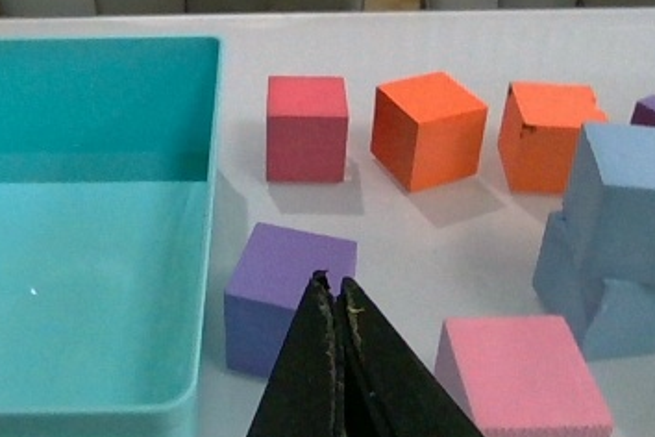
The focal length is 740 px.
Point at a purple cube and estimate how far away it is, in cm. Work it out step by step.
Pixel: (280, 258)
Edges: (247, 372), (311, 234)
Span in the image = √((311 - 247)² + (372 - 234)²) = 152 px
Real span ≈ 8.2 cm
Depth = focal length × real span / span in the image = 740 × 8.2 / 152 = 39.9 cm
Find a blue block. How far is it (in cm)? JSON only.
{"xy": [646, 200], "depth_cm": 35.6}
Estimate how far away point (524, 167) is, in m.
0.53
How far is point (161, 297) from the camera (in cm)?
45.8
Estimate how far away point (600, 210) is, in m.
0.36
